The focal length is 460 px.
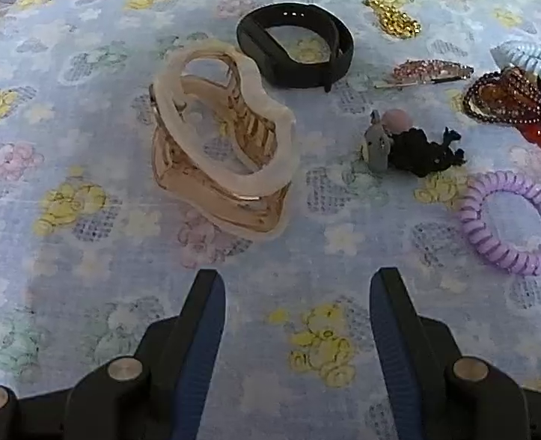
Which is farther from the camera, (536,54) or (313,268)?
(536,54)

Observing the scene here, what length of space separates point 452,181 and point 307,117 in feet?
0.238

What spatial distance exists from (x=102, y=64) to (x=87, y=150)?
6.1cm

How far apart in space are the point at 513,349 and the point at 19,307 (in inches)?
7.20

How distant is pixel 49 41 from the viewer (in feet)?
0.775

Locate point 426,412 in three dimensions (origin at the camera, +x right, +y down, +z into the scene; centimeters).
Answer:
(2.6, 3.4, 7.2)

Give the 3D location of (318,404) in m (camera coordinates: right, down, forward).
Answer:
(0.015, 0.060, 0.141)

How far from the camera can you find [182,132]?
156 mm

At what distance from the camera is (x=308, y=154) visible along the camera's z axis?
198 mm

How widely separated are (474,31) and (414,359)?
0.251 metres

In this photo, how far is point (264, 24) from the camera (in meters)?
0.241

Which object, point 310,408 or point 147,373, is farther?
point 310,408

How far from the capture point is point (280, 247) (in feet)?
0.567

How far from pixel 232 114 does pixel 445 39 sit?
0.501 ft

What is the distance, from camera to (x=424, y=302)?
0.530 feet

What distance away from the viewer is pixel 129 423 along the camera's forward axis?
0.237 ft

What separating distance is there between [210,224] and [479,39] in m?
0.208

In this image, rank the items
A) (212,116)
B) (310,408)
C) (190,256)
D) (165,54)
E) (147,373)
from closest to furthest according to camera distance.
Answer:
(147,373), (310,408), (190,256), (212,116), (165,54)

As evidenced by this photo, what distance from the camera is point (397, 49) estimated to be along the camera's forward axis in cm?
24.1

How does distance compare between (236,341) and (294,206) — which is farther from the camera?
(294,206)

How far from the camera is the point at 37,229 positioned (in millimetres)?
171

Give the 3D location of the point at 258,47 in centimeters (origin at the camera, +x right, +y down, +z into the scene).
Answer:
(-0.6, -8.4, 21.5)

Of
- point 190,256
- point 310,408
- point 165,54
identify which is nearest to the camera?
point 310,408
